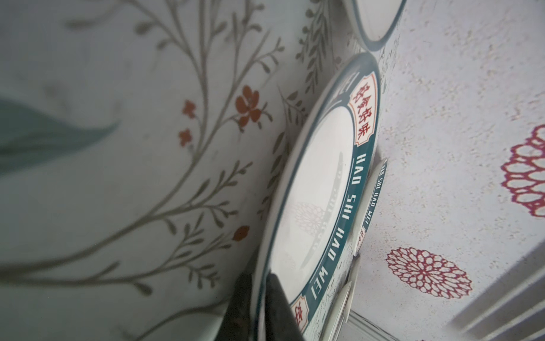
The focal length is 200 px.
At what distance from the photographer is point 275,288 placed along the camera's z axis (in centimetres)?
7.9

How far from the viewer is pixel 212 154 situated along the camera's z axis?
0.060 meters

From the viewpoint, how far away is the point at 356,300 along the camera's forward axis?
2.721 feet

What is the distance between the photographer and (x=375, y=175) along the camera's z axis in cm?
39.5

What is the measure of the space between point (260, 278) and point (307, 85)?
3.30 inches

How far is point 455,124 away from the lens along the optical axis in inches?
13.24

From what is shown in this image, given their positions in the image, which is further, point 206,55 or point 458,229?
point 458,229

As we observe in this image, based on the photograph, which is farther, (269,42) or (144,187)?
(269,42)

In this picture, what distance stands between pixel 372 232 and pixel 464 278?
197 mm

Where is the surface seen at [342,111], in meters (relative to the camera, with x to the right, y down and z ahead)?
(0.046, -0.036, 0.136)

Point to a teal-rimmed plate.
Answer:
(311, 192)

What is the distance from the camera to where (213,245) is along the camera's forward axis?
2.81 inches

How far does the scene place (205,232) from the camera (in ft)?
0.217

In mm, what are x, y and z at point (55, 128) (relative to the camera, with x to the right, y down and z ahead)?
(-37, -7, 31)

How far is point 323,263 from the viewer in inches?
8.31

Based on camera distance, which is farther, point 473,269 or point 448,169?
point 473,269

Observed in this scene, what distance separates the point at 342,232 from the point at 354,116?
13.1 centimetres

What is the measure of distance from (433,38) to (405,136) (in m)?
0.148
